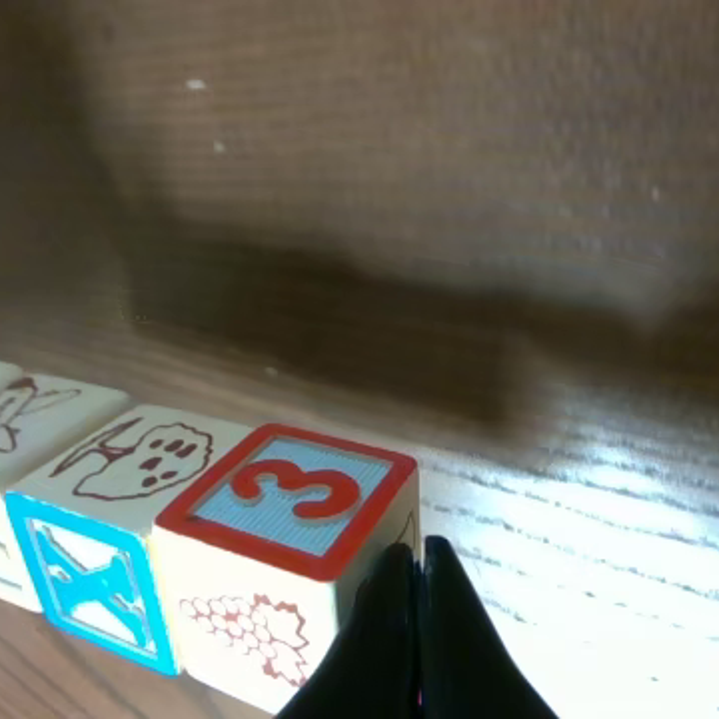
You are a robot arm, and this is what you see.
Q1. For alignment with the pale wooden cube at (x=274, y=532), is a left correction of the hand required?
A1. Yes.

